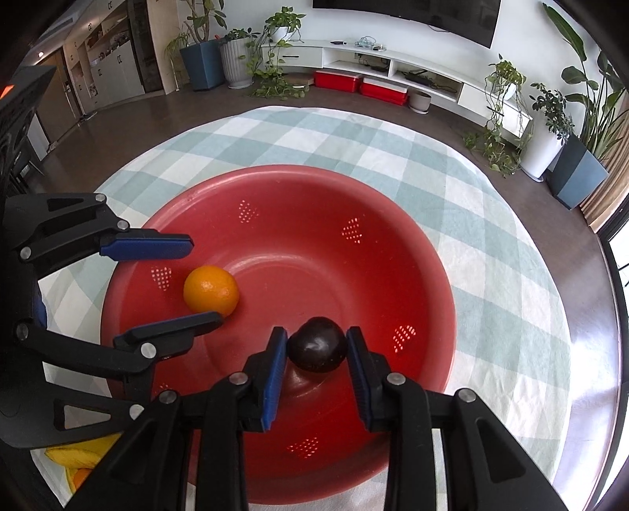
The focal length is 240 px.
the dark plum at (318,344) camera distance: 10.4 cm
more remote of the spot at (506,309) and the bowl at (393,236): The spot at (506,309)
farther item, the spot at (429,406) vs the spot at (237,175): The spot at (237,175)
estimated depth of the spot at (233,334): 15.1 cm
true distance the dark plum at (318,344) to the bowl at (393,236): 7.7 cm
